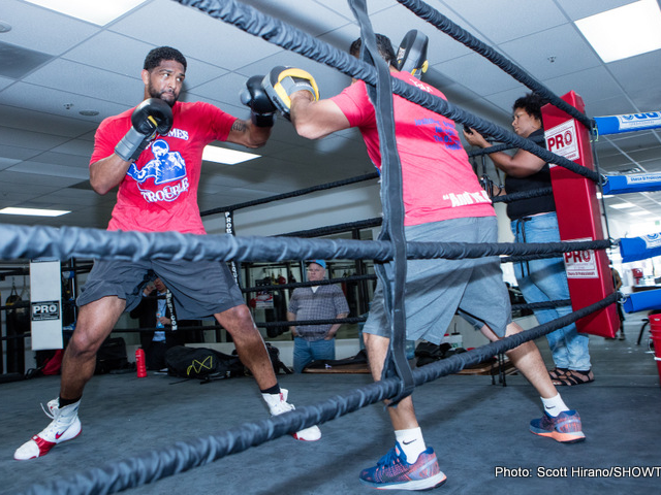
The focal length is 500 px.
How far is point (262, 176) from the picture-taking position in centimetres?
734

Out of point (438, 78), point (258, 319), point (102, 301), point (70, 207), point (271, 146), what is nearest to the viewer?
point (102, 301)

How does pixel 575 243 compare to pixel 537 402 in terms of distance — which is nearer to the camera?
pixel 575 243

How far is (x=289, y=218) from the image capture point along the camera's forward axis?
29.0 ft

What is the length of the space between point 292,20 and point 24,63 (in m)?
1.98

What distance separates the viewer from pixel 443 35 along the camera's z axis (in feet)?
12.1

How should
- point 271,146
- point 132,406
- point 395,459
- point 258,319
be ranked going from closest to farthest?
point 395,459 < point 132,406 < point 271,146 < point 258,319

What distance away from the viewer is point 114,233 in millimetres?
443

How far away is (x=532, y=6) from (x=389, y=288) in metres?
3.45

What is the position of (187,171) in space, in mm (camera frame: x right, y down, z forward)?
(-514, -273, 1792)

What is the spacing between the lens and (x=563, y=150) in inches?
69.3

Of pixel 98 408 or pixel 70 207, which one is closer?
pixel 98 408

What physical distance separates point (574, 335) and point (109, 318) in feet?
5.93

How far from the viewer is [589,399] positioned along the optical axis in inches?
68.2

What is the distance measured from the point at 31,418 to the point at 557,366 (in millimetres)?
2362

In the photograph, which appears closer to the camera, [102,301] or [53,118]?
[102,301]

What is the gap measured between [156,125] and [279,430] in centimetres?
103

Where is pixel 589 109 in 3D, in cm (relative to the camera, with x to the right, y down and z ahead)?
(295, -157, 568)

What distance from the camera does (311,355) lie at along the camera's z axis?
3975mm

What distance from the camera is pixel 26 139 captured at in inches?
198

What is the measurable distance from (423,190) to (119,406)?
6.11ft

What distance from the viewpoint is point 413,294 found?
1188 mm

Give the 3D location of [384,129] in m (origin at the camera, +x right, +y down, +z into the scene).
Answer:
(0.08, -0.18, 0.75)
